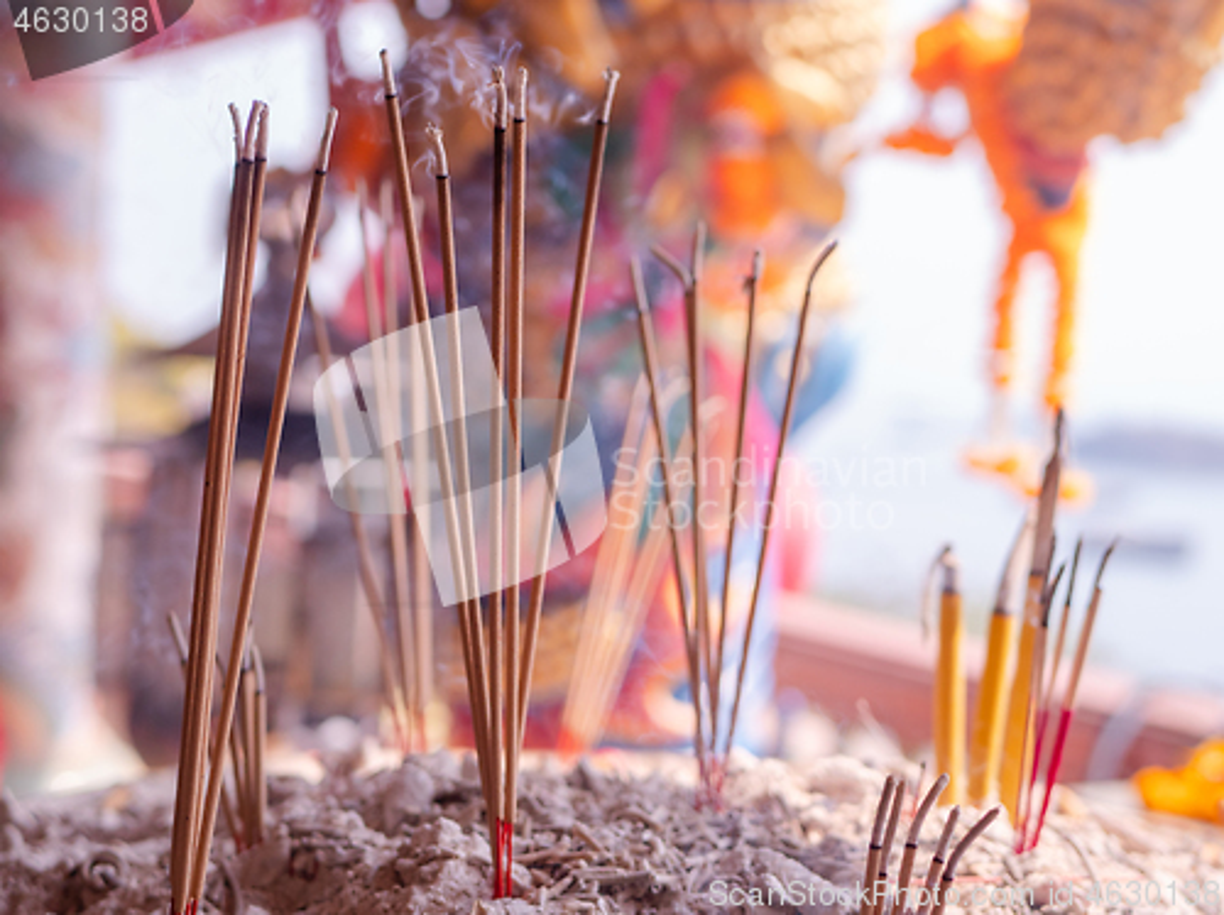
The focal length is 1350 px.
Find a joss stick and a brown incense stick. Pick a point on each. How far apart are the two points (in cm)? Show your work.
Joss stick: at (495, 470), depth ~ 40.3 cm
Brown incense stick: at (265, 492), depth ~ 38.0 cm
Difference across the image ~ 6.3 cm
Depth difference = 40.3 - 38.0 = 2.3 cm
Straight-line distance = sqrt(difference across the image**2 + depth difference**2) = sqrt(6.3**2 + 2.3**2) = 6.7 cm
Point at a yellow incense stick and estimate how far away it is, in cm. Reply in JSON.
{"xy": [997, 676], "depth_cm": 48.8}
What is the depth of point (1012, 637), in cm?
49.1
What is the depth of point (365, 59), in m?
0.598
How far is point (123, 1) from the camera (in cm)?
51.0
